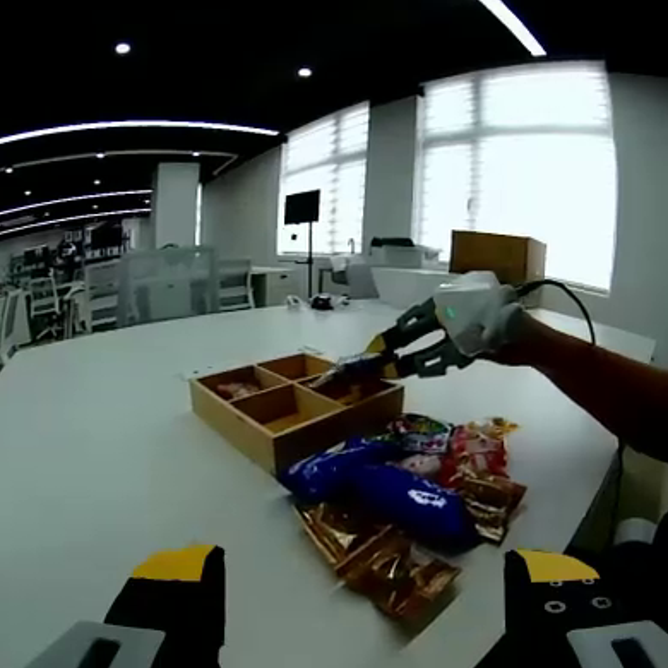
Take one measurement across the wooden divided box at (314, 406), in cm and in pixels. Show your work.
Real size ≈ 23.2 cm
Edges: (217, 430), (402, 385)
Apparent size = √((402 − 217)² + (430 − 385)²) = 190 px
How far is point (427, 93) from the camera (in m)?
2.423
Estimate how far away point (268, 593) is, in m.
0.207
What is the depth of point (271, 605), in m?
0.198
